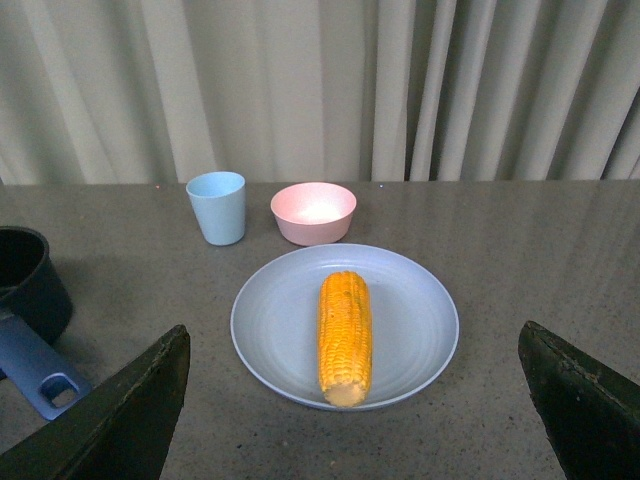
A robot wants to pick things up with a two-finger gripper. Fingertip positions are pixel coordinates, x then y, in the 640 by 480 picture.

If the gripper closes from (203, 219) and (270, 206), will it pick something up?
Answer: No

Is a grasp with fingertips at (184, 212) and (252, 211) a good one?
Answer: Yes

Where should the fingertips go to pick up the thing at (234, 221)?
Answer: [[186, 218], [254, 206]]

